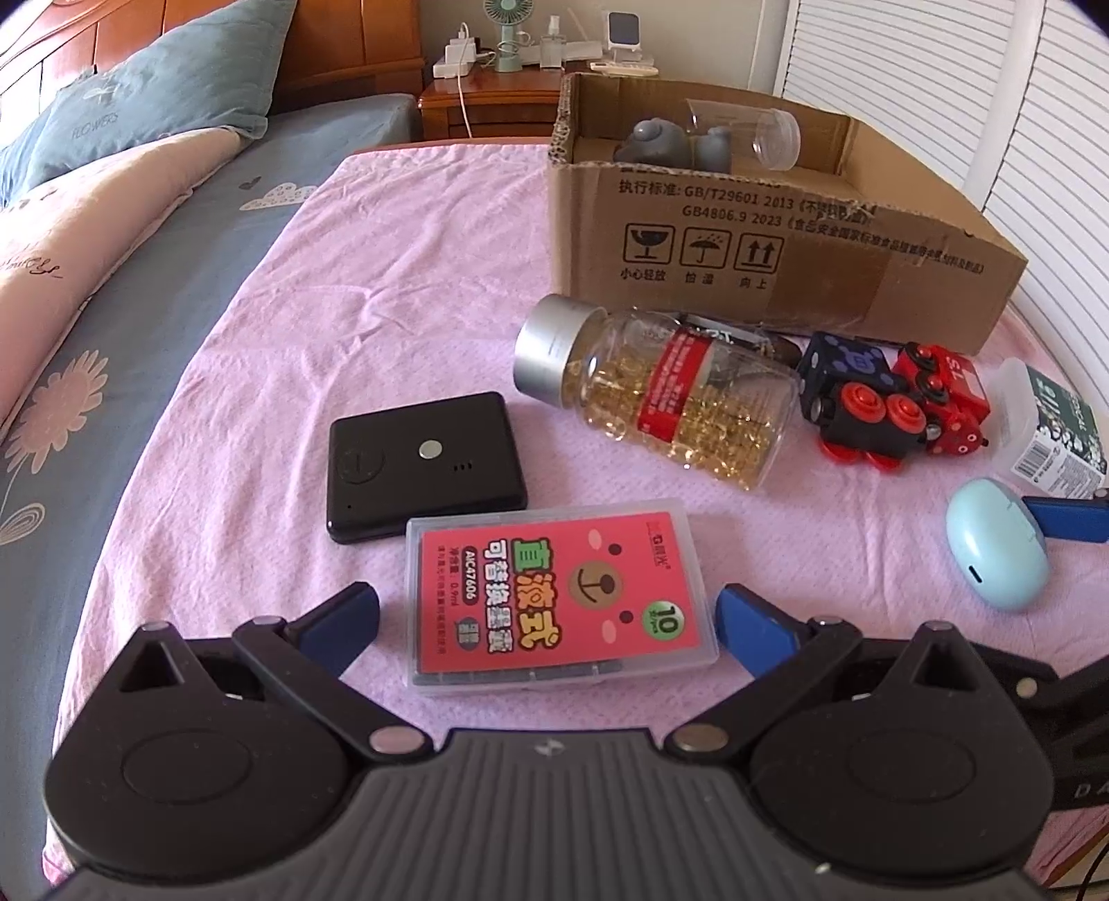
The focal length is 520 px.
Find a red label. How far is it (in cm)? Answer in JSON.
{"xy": [559, 595], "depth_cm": 14.3}
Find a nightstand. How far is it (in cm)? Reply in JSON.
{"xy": [486, 105], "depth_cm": 72.5}
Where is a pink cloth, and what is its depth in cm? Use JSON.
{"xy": [389, 278], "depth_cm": 25.1}
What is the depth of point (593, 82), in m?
0.32
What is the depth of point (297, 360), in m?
0.21
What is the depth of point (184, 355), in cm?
34.6
